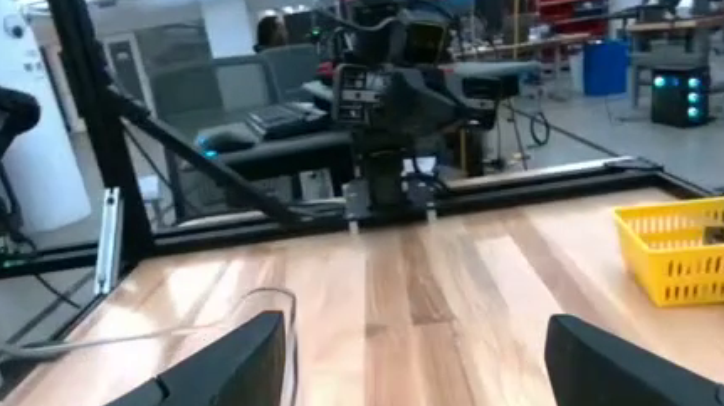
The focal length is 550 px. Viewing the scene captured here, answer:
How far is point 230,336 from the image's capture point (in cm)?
9.1

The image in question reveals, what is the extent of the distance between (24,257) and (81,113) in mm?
262

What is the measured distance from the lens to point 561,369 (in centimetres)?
9.7

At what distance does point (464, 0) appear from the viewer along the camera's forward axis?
3.346ft

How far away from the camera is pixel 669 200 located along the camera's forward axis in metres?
0.692

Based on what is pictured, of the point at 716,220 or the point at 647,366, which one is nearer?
the point at 647,366

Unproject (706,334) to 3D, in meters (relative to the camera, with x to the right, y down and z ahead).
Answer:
(0.264, 0.101, 0.405)

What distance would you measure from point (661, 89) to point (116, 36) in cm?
477.9

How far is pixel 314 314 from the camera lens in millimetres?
537

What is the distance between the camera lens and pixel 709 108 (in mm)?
4985

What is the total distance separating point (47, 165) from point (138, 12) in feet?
4.733

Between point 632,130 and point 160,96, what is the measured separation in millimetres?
4309

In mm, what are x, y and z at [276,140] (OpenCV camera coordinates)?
(-189, -137, 1217)

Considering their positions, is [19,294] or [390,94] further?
[19,294]

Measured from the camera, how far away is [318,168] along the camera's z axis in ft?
3.871

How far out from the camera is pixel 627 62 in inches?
222.84

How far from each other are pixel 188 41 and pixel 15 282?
4.223m

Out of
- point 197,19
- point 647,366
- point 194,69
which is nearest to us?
point 647,366

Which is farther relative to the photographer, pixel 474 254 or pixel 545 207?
pixel 545 207

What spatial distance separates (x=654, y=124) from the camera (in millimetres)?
5001

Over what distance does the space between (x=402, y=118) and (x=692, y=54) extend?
5683mm

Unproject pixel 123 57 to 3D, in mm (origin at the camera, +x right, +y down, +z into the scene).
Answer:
(-1980, -1199, 4607)

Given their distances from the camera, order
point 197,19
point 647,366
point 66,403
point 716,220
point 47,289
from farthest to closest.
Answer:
point 197,19 > point 47,289 > point 716,220 > point 66,403 > point 647,366
